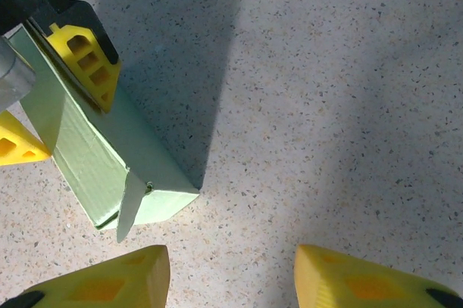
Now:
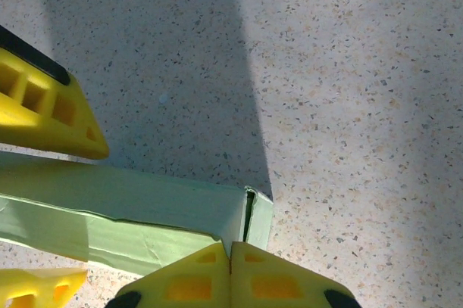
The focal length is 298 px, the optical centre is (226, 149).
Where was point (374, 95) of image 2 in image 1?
[310, 101]
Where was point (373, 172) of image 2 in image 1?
[286, 155]
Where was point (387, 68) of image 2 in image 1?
[328, 84]
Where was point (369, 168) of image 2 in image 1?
[284, 152]
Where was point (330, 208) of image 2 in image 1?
[245, 169]
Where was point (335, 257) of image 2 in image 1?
[235, 204]
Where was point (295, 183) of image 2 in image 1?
[228, 144]
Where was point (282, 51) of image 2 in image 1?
[259, 44]
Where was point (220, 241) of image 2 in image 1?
moved
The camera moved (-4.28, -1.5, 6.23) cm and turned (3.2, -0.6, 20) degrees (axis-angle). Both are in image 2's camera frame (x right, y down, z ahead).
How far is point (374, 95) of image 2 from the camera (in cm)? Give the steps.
Match in image 1: (310, 101)
Lens distortion: small
With the camera's turn undone = (310, 101) rotated by (-3.2, 0.6, -20) degrees = (294, 91)
Shift in x = 294 − 374 = -80 px
Pixels from centre = 294 − 226 = 68 px
Depth = (focal length × move right − pixels from centre × move ahead) / shift = (298 × (-4.28) − 68 × 6.23) / (-80) = (-1275.44 − 423.64) / (-80) = -1699.08 / (-80) = 21.2 cm
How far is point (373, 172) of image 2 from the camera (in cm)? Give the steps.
Match in image 1: (286, 155)
Lens distortion: small
With the camera's turn undone = (286, 155) rotated by (-3.2, 0.6, -20) degrees = (291, 150)
Shift in x = 291 − 373 = -82 px
Pixels from centre = 291 − 226 = 65 px
Depth = (focal length × move right − pixels from centre × move ahead) / shift = (298 × (-4.28) − 65 × 6.23) / (-82) = (-1275.44 − 404.95) / (-82) = -1680.39 / (-82) = 20.5 cm
